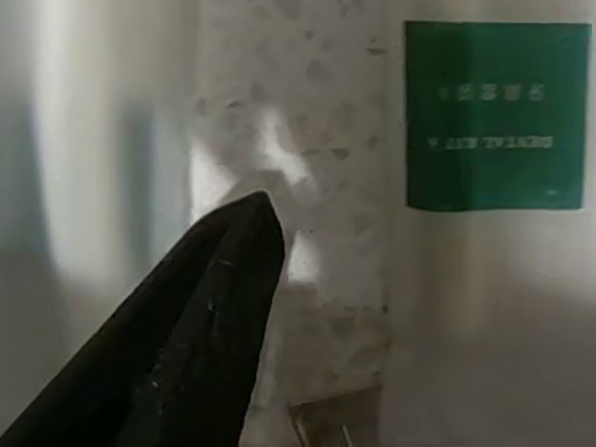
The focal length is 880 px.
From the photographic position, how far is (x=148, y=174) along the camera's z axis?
151 millimetres

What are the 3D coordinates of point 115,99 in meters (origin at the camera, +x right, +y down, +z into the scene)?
(-0.027, -0.019, 0.146)

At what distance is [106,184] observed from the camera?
15.1cm

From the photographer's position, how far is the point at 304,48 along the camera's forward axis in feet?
0.478

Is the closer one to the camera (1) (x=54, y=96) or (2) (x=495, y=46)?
(2) (x=495, y=46)

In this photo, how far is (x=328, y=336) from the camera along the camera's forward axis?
6.15 inches

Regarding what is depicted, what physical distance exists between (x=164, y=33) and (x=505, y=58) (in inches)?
2.07

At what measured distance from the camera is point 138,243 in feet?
0.506

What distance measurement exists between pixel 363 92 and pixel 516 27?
30 mm

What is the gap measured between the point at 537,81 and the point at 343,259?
46 mm

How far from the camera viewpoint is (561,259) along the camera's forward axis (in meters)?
0.134

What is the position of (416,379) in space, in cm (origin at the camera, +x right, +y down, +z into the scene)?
(2.0, 2.6, 14.8)

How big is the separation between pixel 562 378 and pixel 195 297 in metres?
0.068

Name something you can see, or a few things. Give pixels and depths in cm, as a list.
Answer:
- green-labelled toothbrush (495, 115): 12.8 cm

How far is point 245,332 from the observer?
0.112 metres

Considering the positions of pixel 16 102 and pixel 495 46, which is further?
pixel 16 102

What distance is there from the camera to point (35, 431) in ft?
0.280
